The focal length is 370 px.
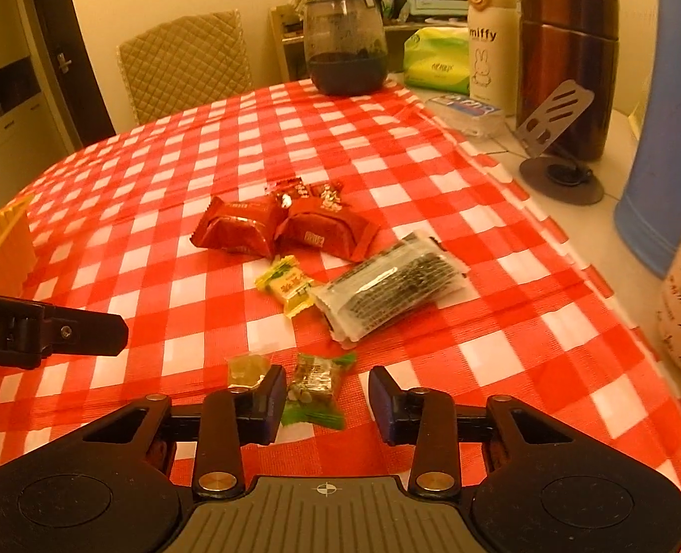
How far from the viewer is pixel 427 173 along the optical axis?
1.043 feet

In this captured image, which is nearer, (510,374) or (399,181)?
(510,374)

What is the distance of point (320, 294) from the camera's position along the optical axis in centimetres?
20.2

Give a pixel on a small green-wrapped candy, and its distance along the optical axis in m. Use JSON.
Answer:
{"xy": [314, 386], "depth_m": 0.163}

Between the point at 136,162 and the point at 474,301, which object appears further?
the point at 136,162

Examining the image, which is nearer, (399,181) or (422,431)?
(422,431)

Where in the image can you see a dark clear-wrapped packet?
(391, 284)

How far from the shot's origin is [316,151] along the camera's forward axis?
375 mm

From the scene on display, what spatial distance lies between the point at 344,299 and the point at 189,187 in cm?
25.2

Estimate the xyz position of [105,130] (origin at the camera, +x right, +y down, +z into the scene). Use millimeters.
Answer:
(-2064, -1312, 2623)

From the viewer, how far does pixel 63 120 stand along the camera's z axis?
2.321 metres

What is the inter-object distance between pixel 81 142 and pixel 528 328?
367.2 cm

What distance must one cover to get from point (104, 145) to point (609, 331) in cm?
77.8

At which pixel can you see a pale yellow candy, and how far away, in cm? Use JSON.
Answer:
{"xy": [247, 369], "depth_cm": 18.1}

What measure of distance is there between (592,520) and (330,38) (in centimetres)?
57.0

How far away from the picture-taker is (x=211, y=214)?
0.267m

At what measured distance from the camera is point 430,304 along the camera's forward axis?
212 mm

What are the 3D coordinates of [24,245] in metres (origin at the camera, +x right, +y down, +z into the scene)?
(-0.328, -0.035, 0.281)

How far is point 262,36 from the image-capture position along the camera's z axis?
1161mm

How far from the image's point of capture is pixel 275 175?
0.345m
